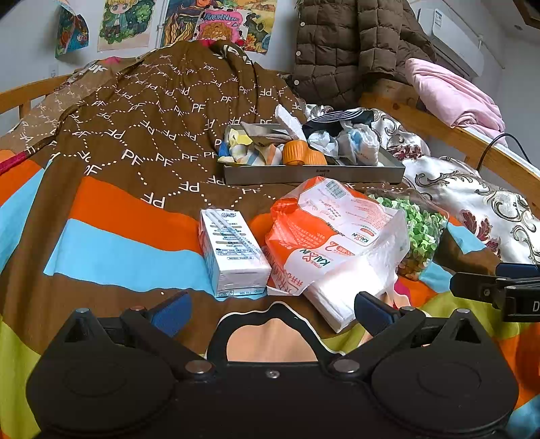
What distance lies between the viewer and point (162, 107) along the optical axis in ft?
1.536

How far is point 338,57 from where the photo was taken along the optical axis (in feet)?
2.532

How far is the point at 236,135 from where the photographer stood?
59.3cm

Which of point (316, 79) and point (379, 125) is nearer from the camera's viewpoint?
point (379, 125)

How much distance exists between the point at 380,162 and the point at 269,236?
0.411 metres

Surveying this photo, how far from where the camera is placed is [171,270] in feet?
0.765

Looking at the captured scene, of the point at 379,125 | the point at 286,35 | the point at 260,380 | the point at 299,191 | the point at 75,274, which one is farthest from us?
the point at 286,35

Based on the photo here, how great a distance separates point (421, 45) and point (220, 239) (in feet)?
3.726

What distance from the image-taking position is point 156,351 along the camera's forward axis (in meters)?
0.064

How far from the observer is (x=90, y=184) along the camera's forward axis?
0.233 metres

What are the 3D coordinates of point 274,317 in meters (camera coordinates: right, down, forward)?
(0.000, 0.083, 0.240)

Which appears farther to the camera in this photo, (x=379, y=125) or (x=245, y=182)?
(x=379, y=125)

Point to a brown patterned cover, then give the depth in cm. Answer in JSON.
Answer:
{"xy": [162, 128], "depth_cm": 43.6}

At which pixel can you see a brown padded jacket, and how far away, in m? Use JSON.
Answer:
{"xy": [354, 44], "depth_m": 0.721}

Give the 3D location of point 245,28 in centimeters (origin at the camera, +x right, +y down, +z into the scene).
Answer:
(-13.8, -98.7, 92.6)

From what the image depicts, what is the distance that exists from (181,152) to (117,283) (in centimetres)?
32.8

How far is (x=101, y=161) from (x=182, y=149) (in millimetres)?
211

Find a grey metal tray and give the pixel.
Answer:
(313, 174)

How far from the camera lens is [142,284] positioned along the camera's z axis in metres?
0.203

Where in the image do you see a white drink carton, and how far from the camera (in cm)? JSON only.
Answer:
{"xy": [233, 253], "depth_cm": 24.9}

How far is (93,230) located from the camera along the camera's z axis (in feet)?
0.665
